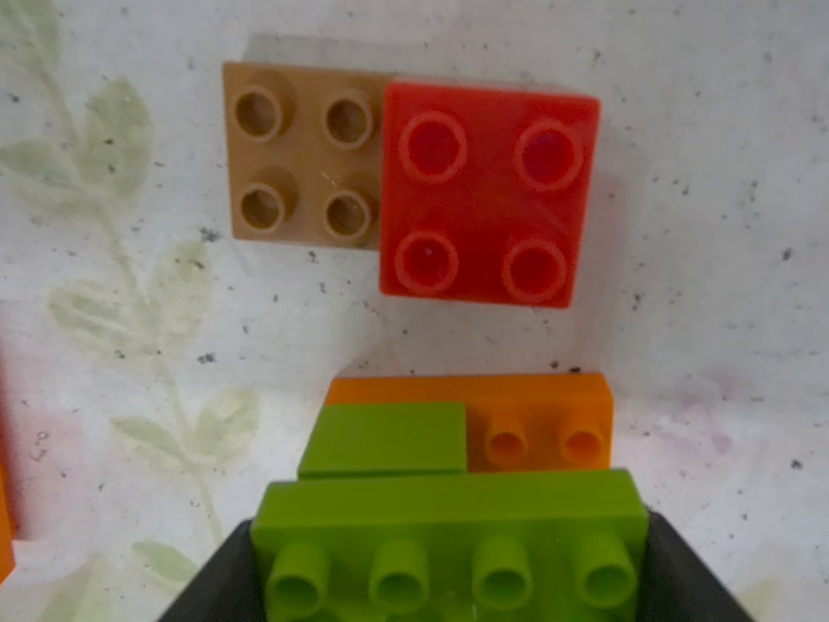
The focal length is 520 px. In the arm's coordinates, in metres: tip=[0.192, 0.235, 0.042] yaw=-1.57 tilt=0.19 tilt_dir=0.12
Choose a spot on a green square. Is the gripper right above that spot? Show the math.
Green square: pixel (384, 440)
Where the gripper would land: (447, 546)
Gap right in the picture ≈ -0.013 m
Gap up in the picture ≈ 0.013 m
Picture right, in the arm's axes = (cos(yaw), sin(yaw)) = (cos(-1.57), sin(-1.57)) = (0.001, -1.000)
Picture up, in the arm's axes = (-sin(yaw), cos(yaw)) = (1.000, 0.001)
Move = gap right × picture right + gap up × picture up = -0.013 × (0.001, -1.000) + 0.013 × (1.000, 0.001) = (0.013, 0.013) m
Goal = tip + move = (0.192, 0.235) + (0.013, 0.013) = (0.205, 0.248) m
Distance to move = √(0.013² + 0.013²) = 0.018 m
Lined up (within 0.02 m)? 0.018 < 0.02, so yes
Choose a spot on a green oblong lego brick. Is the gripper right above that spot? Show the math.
Green oblong lego brick: pixel (453, 589)
Where the gripper would land: (447, 546)
Gap right in the picture ≈ 0.001 m
Gap up in the picture ≈ 0.002 m
Picture right, in the arm's axes = (cos(yaw), sin(yaw)) = (cos(-1.57), sin(-1.57)) = (0.001, -1.000)
Picture up, in the arm's axes = (-sin(yaw), cos(yaw)) = (1.000, 0.001)
Move = gap right × picture right + gap up × picture up = 0.001 × (0.001, -1.000) + 0.002 × (1.000, 0.001) = (0.002, -0.001) m
Goal = tip + move = (0.192, 0.235) + (0.002, -0.001) = (0.194, 0.234) m
Distance to move = √(0.002² + (-0.001)²) = 0.002 m
Lined up (within 0.02 m)? 0.002 < 0.02, so yes
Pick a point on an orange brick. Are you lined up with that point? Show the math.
Orange brick: pixel (544, 417)
Where the gripper would land: (447, 546)
Gap right in the picture ≈ 0.020 m
Gap up in the picture ≈ 0.012 m
Picture right, in the arm's axes = (cos(yaw), sin(yaw)) = (cos(-1.57), sin(-1.57)) = (0.001, -1.000)
Picture up, in the arm's axes = (-sin(yaw), cos(yaw)) = (1.000, 0.001)
Move = gap right × picture right + gap up × picture up = 0.020 × (0.001, -1.000) + 0.012 × (1.000, 0.001) = (0.012, -0.020) m
Goal = tip + move = (0.192, 0.235) + (0.012, -0.020) = (0.204, 0.215) m
Distance to move = √(0.012² + (-0.020)²) = 0.023 m
Lined up (within 0.02 m)? 0.023 ≥ 0.02, so no
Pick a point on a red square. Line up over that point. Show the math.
Red square: pixel (487, 196)
Where the gripper would land: (447, 546)
Gap right in the picture ≈ 0.005 m
Gap up in the picture ≈ 0.061 m
Picture right, in the arm's axes = (cos(yaw), sin(yaw)) = (cos(-1.57), sin(-1.57)) = (0.001, -1.000)
Picture up, in the arm's axes = (-sin(yaw), cos(yaw)) = (1.000, 0.001)
Move = gap right × picture right + gap up × picture up = 0.005 × (0.001, -1.000) + 0.061 × (1.000, 0.001) = (0.061, -0.005) m
Goal = tip + move = (0.192, 0.235) + (0.061, -0.005) = (0.253, 0.230) m
Distance to move = √(0.061² + (-0.005)²) = 0.061 m
Lined up before moving (within 0.02 m)? 0.061 ≥ 0.02, so no
